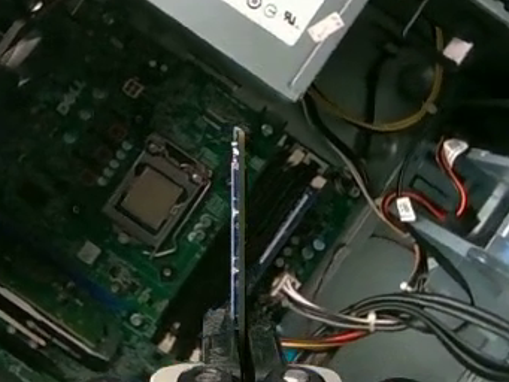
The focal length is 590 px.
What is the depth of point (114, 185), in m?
0.40
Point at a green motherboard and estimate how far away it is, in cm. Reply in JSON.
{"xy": [66, 243], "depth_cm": 40.3}
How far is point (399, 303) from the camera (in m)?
0.35
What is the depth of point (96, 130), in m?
0.40
